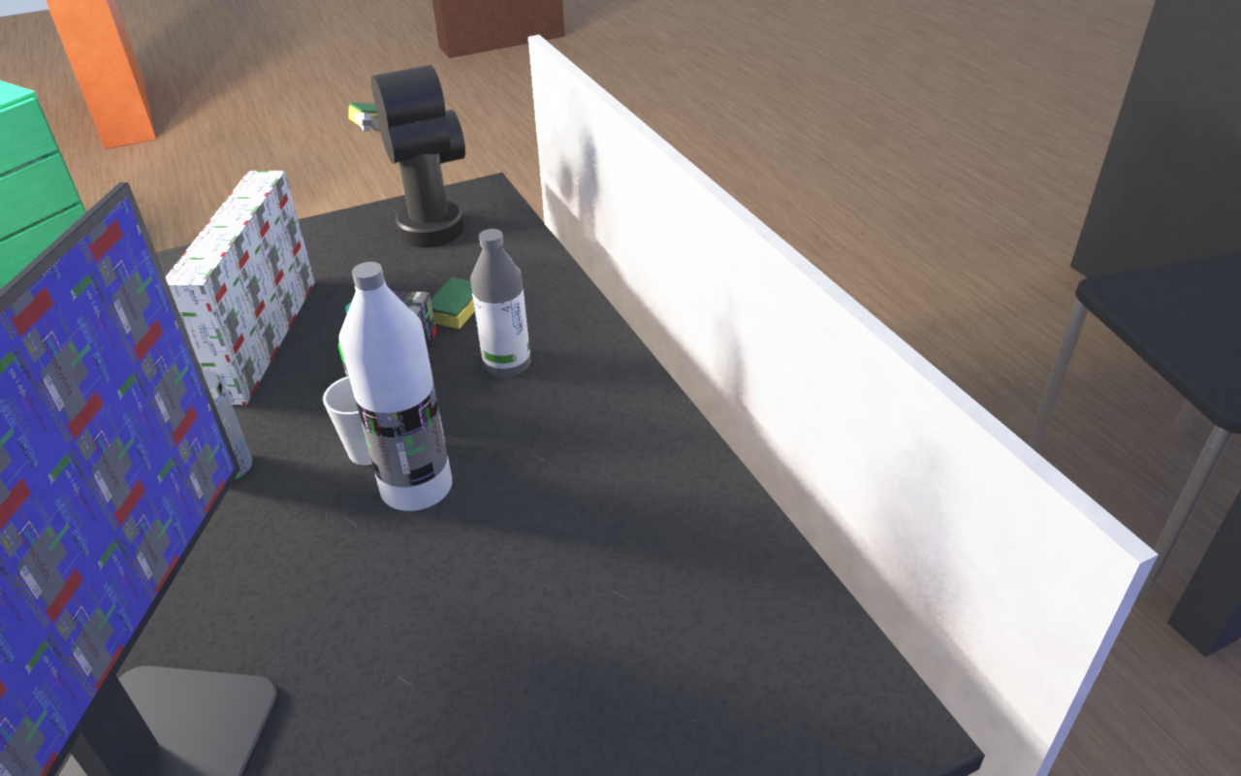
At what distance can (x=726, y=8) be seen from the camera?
4.466 meters

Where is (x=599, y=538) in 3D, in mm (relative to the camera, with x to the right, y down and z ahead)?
(-24, 174, 1098)

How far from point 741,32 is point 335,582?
3722 millimetres

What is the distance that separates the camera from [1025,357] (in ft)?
7.807

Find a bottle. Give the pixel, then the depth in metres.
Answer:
(395, 394), 1.027 metres

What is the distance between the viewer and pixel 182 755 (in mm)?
892

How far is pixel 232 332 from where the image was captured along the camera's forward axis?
4.115 ft

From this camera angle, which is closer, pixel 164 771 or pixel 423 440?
pixel 164 771

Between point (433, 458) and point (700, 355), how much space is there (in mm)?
471

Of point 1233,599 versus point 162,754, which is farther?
point 1233,599

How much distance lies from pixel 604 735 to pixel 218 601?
456 mm

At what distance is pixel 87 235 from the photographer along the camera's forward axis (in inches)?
29.40

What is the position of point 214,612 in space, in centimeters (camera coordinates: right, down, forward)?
(-43.9, 24.3, 103.1)

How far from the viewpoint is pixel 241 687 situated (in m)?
0.947

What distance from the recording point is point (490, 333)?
128.8 centimetres

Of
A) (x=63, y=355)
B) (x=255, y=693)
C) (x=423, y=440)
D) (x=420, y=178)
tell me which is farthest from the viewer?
(x=420, y=178)

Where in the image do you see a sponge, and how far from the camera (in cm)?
(453, 303), 142.6 cm

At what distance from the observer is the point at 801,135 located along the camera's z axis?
3393mm

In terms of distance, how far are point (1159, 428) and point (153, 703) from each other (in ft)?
6.880
